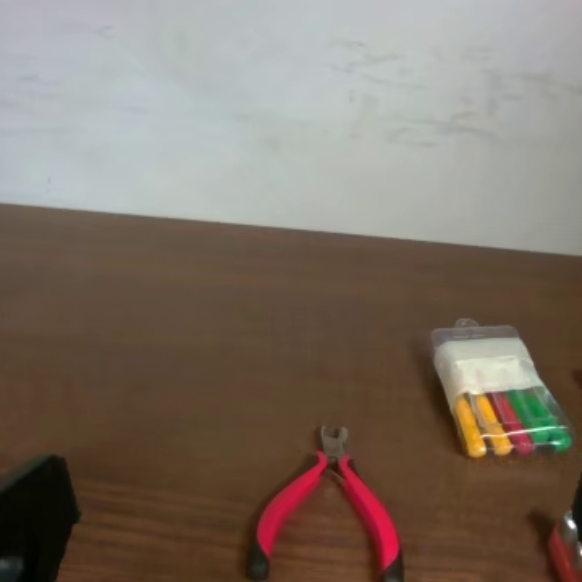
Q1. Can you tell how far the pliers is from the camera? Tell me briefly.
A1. Around 31 cm.

